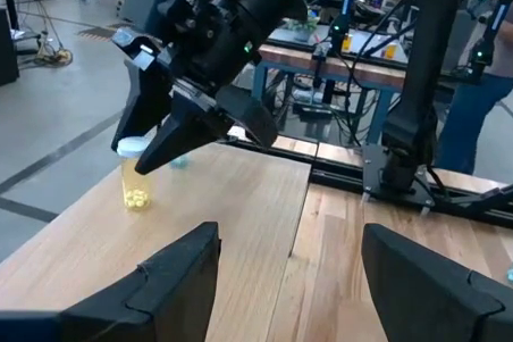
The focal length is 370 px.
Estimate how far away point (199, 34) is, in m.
0.300
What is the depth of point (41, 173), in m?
2.022
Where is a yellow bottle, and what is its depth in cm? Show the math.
Location: (132, 144)
Edge pixels: (132, 136), (136, 209)
Size in pixels = √((136 - 132)² + (209 - 136)²) = 73 px
Physical size ≈ 6.5 cm
Depth = focal length × physical size / size in pixels = 370 × 6.5 / 73 = 32.9 cm
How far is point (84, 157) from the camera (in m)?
2.230
